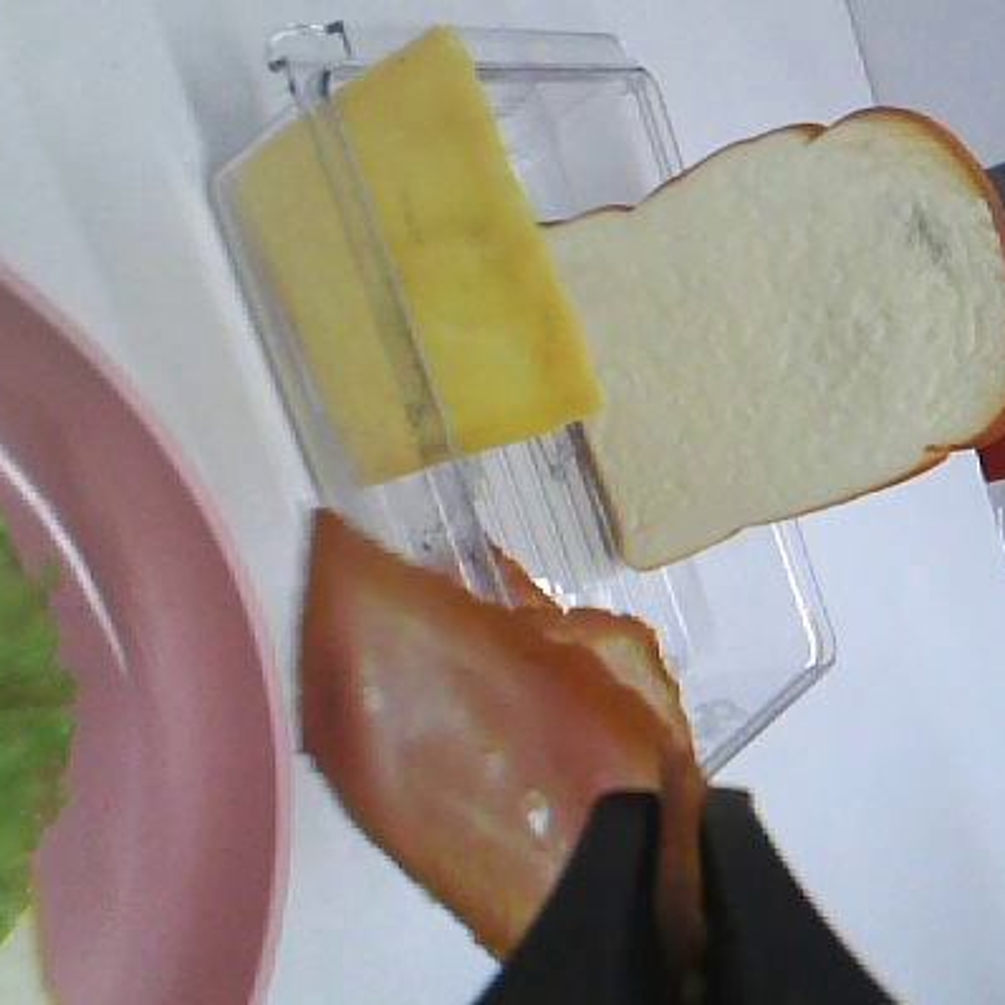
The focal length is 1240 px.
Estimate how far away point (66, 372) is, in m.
0.224
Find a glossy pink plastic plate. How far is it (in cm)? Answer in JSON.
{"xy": [165, 847], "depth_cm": 23.9}
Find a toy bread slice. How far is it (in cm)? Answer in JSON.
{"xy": [804, 316], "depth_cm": 33.7}
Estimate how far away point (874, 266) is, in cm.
32.7
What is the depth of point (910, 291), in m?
0.326
